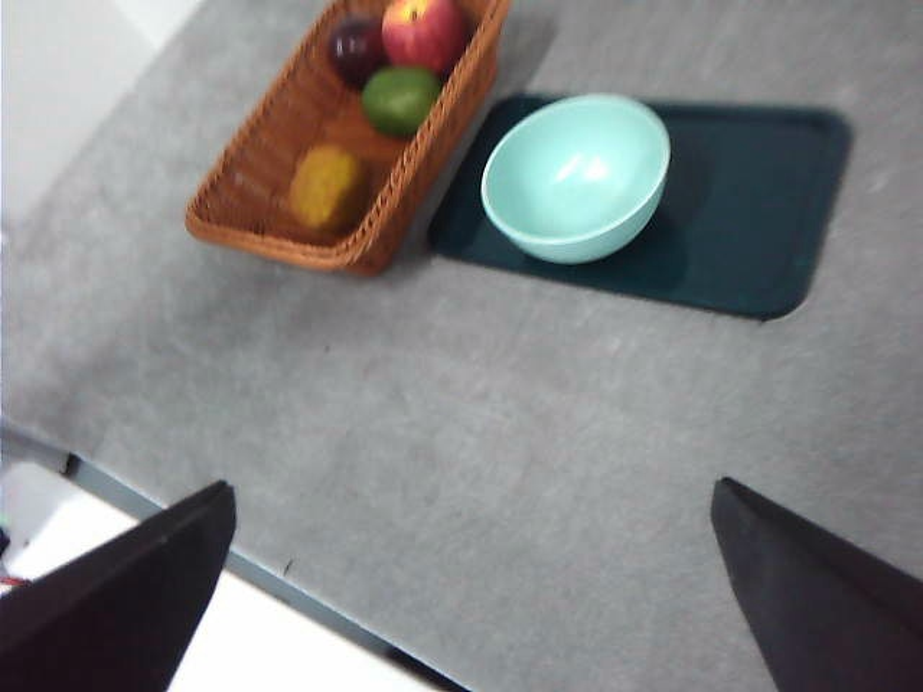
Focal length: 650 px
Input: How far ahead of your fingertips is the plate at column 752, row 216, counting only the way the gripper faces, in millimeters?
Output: It's 310mm.
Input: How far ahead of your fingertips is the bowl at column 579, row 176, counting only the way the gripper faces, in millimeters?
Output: It's 367mm.
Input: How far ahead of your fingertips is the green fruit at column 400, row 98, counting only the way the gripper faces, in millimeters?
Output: It's 439mm.
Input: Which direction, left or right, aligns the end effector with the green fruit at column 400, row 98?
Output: For the green fruit at column 400, row 98, it's left.
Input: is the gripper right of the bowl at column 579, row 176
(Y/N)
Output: N.
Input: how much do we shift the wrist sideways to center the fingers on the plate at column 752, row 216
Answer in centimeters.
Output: 17.6cm right, roughly.
